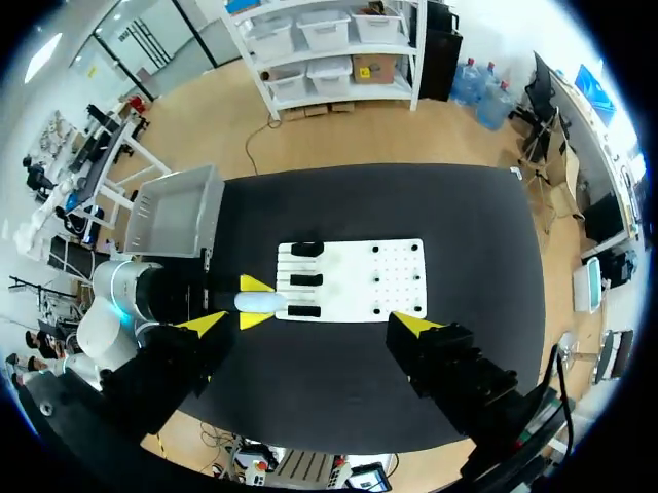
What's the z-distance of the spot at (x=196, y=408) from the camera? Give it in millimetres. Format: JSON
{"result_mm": 376}
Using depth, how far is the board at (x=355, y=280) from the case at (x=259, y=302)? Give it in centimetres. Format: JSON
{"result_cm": 23.3}
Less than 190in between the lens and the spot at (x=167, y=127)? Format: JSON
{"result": true}
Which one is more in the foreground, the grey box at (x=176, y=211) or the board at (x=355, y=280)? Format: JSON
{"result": "board"}
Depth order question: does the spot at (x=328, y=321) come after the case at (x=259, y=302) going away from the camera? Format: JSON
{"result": true}
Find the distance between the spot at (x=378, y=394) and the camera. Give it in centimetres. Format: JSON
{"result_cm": 33.1}
